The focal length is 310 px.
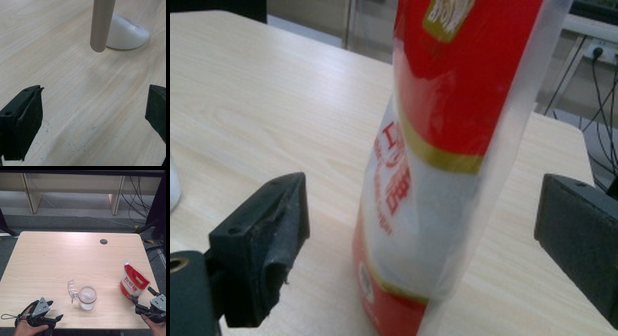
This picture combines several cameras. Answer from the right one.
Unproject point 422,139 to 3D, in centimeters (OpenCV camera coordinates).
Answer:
(0.9, -0.9, 9.3)

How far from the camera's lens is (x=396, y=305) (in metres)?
0.139

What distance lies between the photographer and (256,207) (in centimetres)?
7.5

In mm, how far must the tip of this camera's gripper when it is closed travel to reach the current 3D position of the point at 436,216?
16

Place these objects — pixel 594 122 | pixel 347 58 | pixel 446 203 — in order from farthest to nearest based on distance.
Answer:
1. pixel 594 122
2. pixel 347 58
3. pixel 446 203

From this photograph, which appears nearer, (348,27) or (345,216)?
(345,216)

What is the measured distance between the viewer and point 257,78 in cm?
43.1

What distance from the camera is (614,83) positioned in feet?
4.873

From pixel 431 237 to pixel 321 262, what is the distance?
0.129 meters

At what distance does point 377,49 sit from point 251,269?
5.707 feet

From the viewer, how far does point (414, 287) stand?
4.98 inches

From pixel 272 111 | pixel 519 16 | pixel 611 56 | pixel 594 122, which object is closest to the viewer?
pixel 519 16

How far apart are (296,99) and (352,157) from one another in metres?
0.142

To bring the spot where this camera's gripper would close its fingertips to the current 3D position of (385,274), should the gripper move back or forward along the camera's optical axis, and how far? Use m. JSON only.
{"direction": "forward", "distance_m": 0.022}

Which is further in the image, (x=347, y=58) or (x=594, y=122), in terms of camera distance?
(x=594, y=122)

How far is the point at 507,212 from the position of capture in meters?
0.293

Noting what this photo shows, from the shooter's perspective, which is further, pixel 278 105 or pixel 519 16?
pixel 278 105

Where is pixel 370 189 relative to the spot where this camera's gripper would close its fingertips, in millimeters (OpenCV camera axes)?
(-20, 4, 40)

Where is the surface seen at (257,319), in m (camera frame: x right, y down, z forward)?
(-0.031, 0.035, 0.069)

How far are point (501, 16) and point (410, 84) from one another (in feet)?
0.116

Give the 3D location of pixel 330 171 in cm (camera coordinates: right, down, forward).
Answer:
(-6.1, 0.3, 29.3)

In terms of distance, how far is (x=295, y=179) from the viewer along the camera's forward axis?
0.090 m

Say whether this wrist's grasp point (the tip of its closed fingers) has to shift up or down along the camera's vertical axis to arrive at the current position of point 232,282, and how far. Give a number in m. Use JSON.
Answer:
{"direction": "down", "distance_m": 0.018}

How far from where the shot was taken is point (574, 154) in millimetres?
421

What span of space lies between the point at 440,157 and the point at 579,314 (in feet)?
0.667

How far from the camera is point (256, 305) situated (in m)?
0.068

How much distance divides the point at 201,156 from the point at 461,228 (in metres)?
0.270
